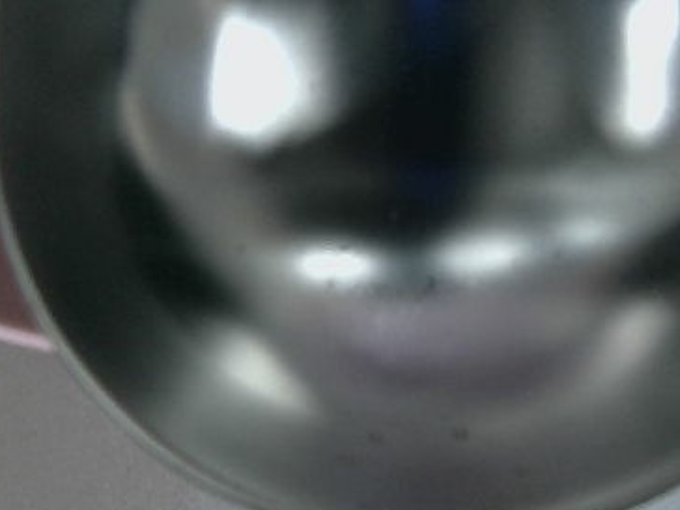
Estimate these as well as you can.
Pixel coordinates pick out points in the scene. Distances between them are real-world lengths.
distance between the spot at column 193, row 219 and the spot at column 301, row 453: 0.03 m
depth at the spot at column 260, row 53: 0.12 m
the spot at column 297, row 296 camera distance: 0.11 m
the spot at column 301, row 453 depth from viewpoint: 0.11 m
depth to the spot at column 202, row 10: 0.12 m
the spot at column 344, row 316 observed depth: 0.11 m
